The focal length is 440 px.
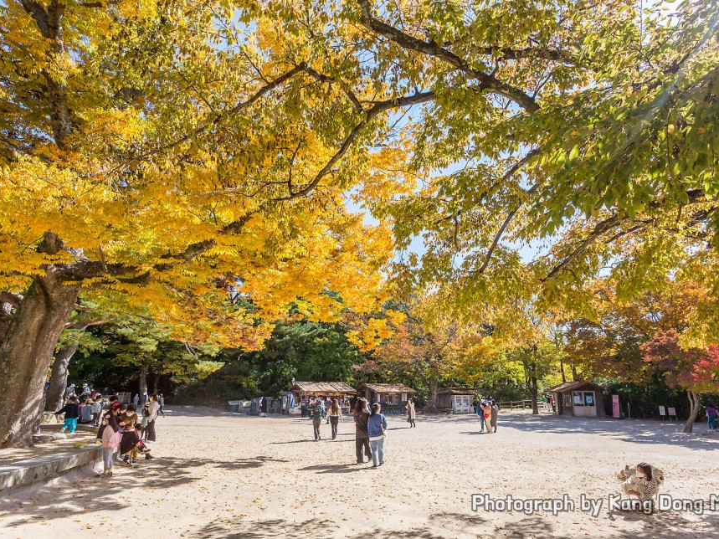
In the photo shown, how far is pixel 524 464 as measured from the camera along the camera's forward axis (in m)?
11.2

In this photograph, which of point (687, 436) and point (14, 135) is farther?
point (687, 436)

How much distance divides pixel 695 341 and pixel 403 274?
6825 millimetres

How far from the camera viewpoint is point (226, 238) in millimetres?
7593

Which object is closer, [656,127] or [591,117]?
[656,127]

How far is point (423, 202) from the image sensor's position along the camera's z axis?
7.32 m

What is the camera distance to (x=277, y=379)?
40.1 meters

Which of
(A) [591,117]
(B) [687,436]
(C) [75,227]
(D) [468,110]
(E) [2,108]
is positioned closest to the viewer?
(A) [591,117]

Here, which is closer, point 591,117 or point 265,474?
point 591,117

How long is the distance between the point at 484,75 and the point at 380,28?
1.48 m

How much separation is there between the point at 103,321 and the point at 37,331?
4260 mm

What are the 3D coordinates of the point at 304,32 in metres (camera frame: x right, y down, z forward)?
(-0.80, -3.48, 6.49)

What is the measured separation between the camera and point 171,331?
51.9 feet

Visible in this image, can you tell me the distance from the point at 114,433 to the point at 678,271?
1202 cm

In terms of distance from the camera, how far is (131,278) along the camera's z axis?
9.55 metres

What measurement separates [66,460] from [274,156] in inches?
275

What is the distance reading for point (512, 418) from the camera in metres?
29.8

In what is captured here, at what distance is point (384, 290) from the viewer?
31.0ft

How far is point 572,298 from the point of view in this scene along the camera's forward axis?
810 centimetres

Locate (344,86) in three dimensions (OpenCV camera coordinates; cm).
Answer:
(-21, -261, 631)

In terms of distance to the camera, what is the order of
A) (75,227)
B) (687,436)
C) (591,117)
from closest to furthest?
1. (591,117)
2. (75,227)
3. (687,436)

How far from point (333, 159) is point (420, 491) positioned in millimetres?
6103

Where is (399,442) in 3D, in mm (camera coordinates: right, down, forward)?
(1453, 6197, 15747)
